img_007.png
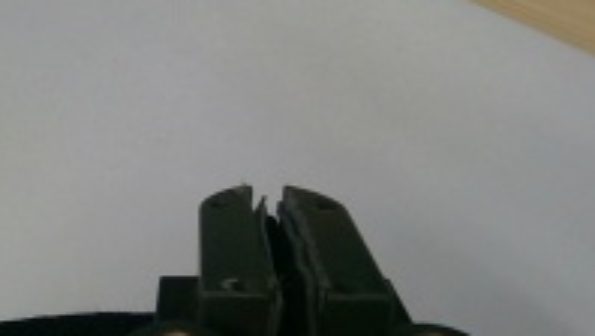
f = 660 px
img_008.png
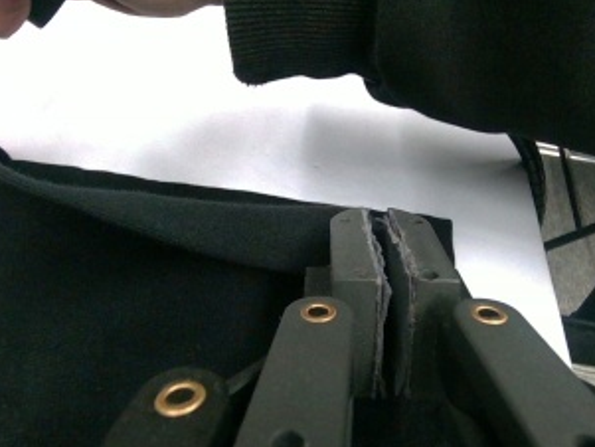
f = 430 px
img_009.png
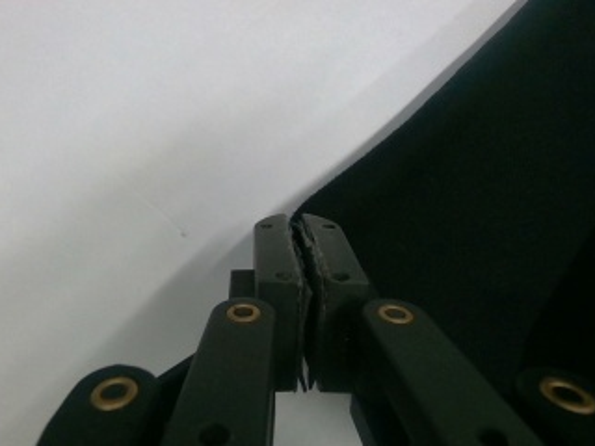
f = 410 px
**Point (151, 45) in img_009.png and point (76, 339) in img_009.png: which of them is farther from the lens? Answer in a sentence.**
The farther one is point (151, 45) in img_009.png.

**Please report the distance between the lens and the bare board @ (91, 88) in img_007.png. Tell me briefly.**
About 11.2 inches from the camera.

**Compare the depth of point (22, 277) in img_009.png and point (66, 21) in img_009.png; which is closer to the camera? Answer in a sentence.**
Pretty sure it's point (22, 277) in img_009.png.

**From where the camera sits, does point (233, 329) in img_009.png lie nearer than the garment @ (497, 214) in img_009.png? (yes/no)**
yes

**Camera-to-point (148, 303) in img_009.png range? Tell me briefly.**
4.9 inches.

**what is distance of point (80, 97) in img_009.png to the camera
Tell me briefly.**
Around 5.8 inches.

